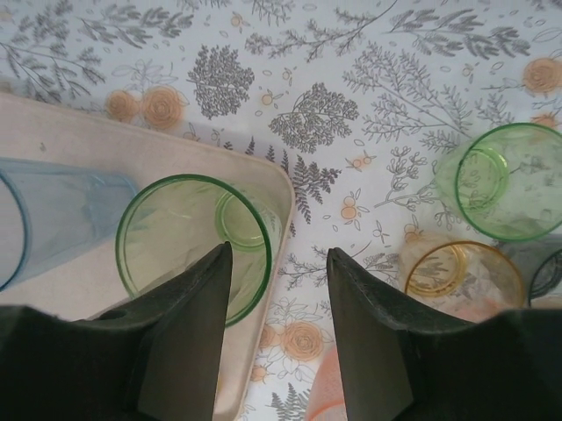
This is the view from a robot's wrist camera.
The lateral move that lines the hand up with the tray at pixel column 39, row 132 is 23 centimetres left.
